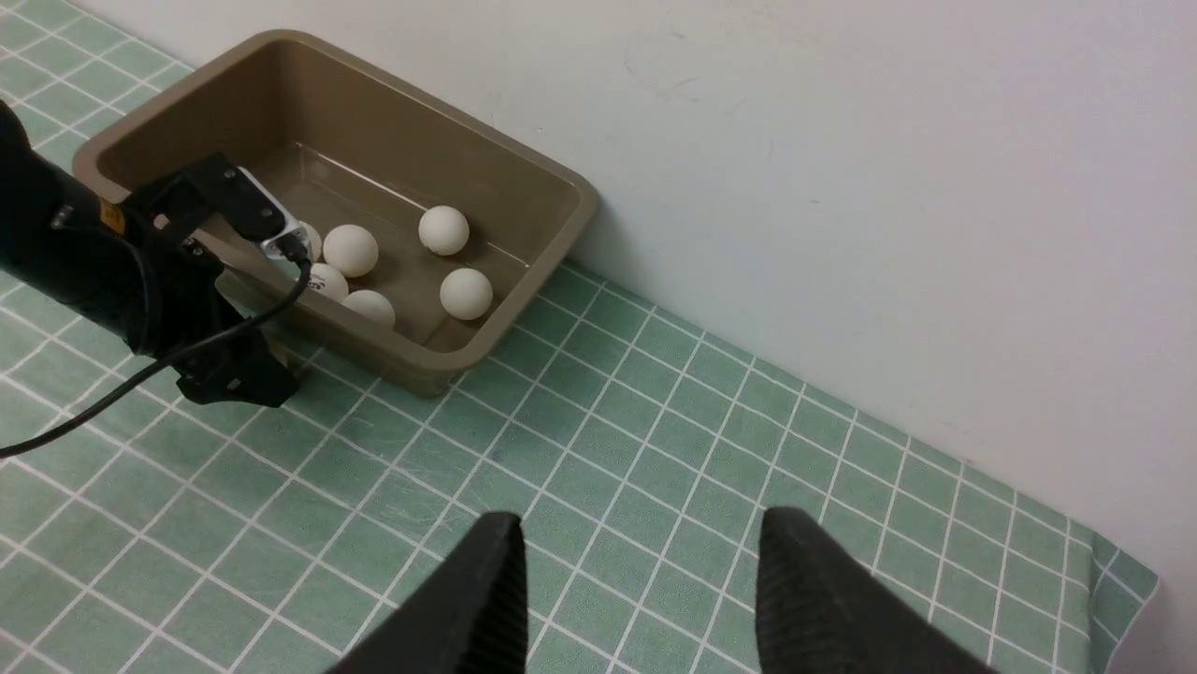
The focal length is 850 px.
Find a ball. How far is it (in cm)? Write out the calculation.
Pixel: (351, 246)
Opposite edges: (334, 266), (369, 232)
Size in the image = √((369 − 334)² + (266 − 232)²) = 49 px
Physical size ≈ 3.8 cm
Depth = focal length × physical size ÷ size in the image = 850 × 3.8 ÷ 49 = 65.9 cm
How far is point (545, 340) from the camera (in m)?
0.679
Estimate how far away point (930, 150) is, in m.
0.539
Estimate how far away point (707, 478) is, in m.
0.639
